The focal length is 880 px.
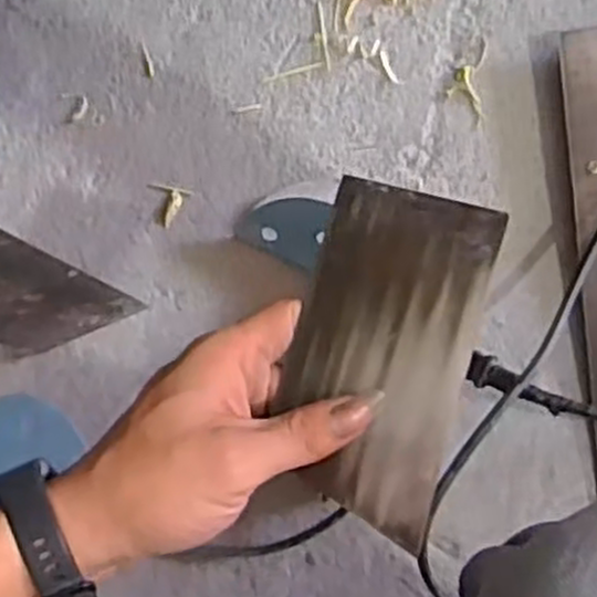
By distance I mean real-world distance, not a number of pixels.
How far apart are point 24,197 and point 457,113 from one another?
290 millimetres

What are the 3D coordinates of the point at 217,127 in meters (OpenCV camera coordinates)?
(-0.053, -0.111, 0.581)

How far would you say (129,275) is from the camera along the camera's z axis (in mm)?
594

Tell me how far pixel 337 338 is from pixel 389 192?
0.068 meters

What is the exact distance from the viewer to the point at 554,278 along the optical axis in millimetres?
563

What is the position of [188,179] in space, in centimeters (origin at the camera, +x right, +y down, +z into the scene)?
(-7.2, -7.8, 58.6)

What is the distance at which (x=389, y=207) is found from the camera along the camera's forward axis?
0.378 m

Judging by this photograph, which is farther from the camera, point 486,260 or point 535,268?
point 535,268

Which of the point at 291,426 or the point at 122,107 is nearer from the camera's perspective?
the point at 291,426

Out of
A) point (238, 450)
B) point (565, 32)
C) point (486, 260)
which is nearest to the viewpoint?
point (238, 450)

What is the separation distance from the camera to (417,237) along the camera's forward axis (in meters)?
0.373

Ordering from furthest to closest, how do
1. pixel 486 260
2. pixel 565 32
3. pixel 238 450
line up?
pixel 565 32 > pixel 486 260 > pixel 238 450

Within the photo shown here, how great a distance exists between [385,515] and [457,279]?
102 millimetres

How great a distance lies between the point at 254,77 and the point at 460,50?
133mm

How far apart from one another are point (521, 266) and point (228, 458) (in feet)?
1.007

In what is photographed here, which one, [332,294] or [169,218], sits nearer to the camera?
[332,294]

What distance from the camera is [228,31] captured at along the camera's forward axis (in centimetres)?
57.5

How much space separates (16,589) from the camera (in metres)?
0.317

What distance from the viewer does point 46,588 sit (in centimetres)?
31.8

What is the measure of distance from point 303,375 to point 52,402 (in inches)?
11.55

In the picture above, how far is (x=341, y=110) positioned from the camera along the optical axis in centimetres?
57.0

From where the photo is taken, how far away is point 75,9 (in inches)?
22.93

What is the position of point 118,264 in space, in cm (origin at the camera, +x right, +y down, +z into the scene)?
(-12.0, -2.2, 59.5)
